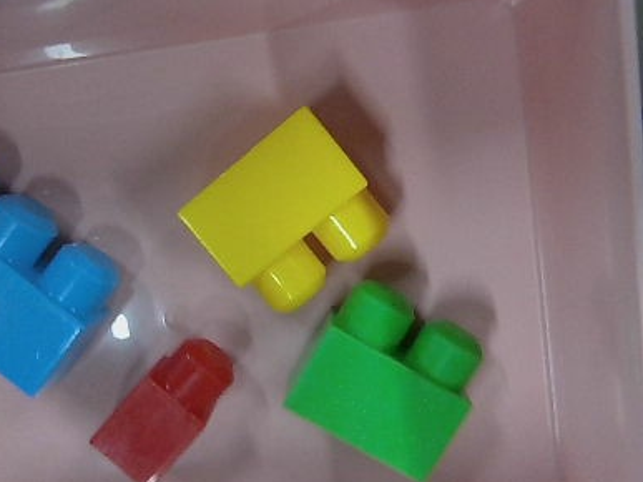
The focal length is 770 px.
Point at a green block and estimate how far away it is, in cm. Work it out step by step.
Pixel: (386, 394)
Edge pixels: (319, 339), (462, 418)
Apparent size = √((462 − 319)² + (418 − 339)²) = 163 px
Real size ≈ 6.1 cm
Depth = focal length × real size ÷ apparent size = 770 × 6.1 ÷ 163 = 28.8 cm
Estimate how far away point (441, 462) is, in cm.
32.7
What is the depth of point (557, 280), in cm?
29.4
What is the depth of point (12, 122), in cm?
31.7
